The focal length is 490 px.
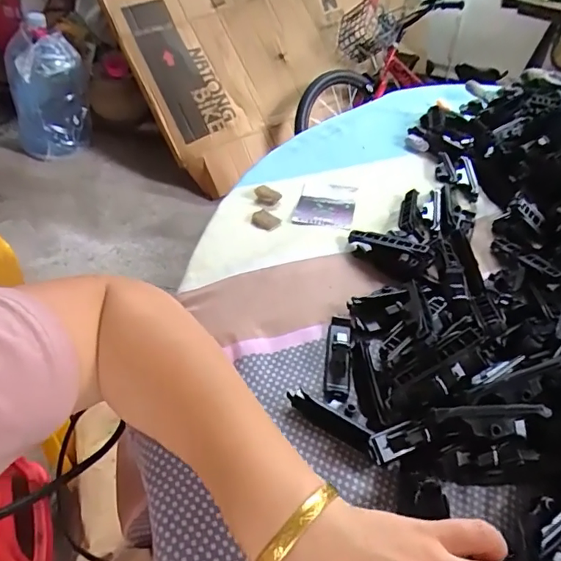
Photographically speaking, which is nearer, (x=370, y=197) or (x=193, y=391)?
(x=193, y=391)

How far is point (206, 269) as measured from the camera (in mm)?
456

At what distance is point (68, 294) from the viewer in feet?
1.057

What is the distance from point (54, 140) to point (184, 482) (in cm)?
226.0

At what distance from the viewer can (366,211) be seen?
53.3 centimetres

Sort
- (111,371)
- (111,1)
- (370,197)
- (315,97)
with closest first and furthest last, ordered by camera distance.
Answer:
1. (111,371)
2. (370,197)
3. (315,97)
4. (111,1)

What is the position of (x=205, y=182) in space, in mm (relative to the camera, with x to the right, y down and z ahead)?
(-332, -436, 2197)

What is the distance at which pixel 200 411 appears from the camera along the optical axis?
0.287 meters

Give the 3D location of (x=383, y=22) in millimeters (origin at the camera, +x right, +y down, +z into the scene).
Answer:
(435, -1088, 2082)

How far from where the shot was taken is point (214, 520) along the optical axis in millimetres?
292

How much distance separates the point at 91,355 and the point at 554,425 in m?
0.300

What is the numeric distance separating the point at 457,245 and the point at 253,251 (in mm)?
201

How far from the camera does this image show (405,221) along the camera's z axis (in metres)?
0.500

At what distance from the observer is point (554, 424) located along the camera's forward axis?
317 mm

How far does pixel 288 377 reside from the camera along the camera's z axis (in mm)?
371

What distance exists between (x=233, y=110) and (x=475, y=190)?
1.696 m

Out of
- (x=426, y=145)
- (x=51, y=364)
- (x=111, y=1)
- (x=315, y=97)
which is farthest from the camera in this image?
(x=111, y=1)

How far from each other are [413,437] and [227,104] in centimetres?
201.1

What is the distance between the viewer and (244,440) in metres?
0.272

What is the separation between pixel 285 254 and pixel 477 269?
0.185 meters

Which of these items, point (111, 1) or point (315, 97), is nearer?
point (315, 97)

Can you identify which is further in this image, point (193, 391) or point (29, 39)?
point (29, 39)

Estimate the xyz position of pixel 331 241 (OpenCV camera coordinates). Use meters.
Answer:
(0.050, -0.039, 0.485)
